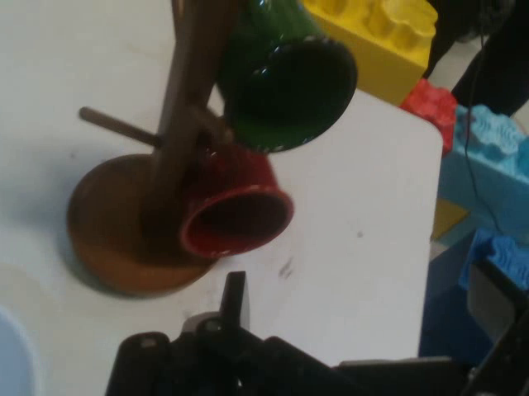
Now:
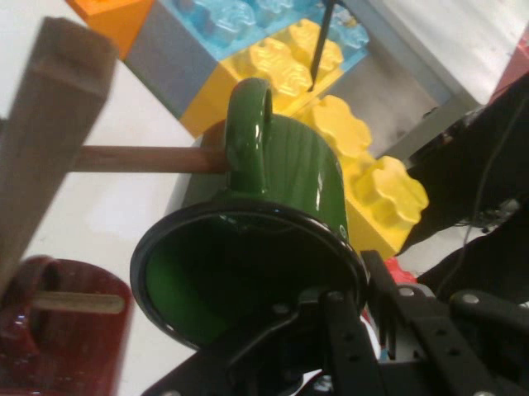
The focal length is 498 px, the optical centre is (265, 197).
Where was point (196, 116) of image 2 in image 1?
hidden
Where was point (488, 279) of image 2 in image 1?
[513, 62]
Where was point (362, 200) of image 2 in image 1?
[380, 35]
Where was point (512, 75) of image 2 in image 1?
out of view
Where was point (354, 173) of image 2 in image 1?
[364, 15]
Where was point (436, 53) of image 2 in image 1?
out of view
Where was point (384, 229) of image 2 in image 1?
[408, 53]
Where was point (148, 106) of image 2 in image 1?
hidden
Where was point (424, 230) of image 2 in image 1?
[443, 43]
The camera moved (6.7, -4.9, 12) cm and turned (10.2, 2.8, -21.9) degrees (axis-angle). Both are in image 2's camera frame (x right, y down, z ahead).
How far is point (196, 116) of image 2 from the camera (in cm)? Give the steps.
Same point in image 1: hidden, so can't triangulate
Depth ≈ 92.5 cm
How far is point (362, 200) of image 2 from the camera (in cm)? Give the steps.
Same point in image 1: (380, 35)
Lens distortion: small
With the camera's turn undone = (380, 35) rotated by (-10.2, -2.8, 21.9) degrees = (385, 175)
Parallax in y = 175 - 200 = -25 px
Pixels from centre = 175 - 197 = -22 px
Depth = (focal length × move down - pixels from centre × move ahead) / parallax = (498 × (-4.9) - (-22) × 12) / (-25) = (-2440.2 - (-264)) / (-25) = -2176.2 / (-25) = 87.0 cm
